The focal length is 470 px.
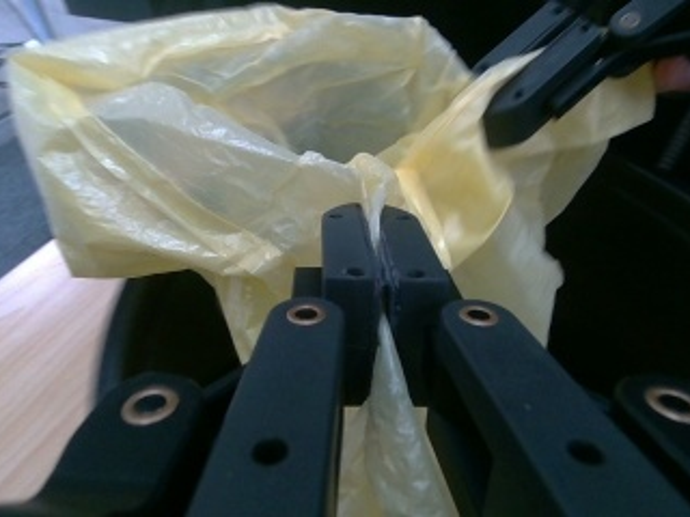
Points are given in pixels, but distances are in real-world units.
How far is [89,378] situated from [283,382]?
16.28 inches

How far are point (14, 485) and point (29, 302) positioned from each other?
17.1 centimetres

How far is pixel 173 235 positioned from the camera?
0.142 meters

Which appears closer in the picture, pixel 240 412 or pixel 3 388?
pixel 240 412

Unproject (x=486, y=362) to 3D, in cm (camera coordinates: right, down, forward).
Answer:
(2.0, 1.5, 6.7)

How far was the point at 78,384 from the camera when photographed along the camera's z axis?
0.401 metres

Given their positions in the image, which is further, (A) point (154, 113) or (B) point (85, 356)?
(B) point (85, 356)

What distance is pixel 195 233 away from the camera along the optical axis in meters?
0.144

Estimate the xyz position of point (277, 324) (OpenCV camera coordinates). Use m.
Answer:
(-0.011, 0.011, 0.075)

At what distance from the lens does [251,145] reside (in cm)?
14.2

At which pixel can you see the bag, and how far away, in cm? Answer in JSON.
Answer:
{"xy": [238, 141], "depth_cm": 14.2}

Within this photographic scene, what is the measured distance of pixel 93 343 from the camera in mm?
425

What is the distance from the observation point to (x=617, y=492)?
0.047m

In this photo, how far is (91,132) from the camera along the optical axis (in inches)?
5.33

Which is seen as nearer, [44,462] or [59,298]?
[44,462]

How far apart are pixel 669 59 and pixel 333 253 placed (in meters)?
0.120

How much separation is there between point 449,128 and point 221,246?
0.082 metres

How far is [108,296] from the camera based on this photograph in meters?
0.456
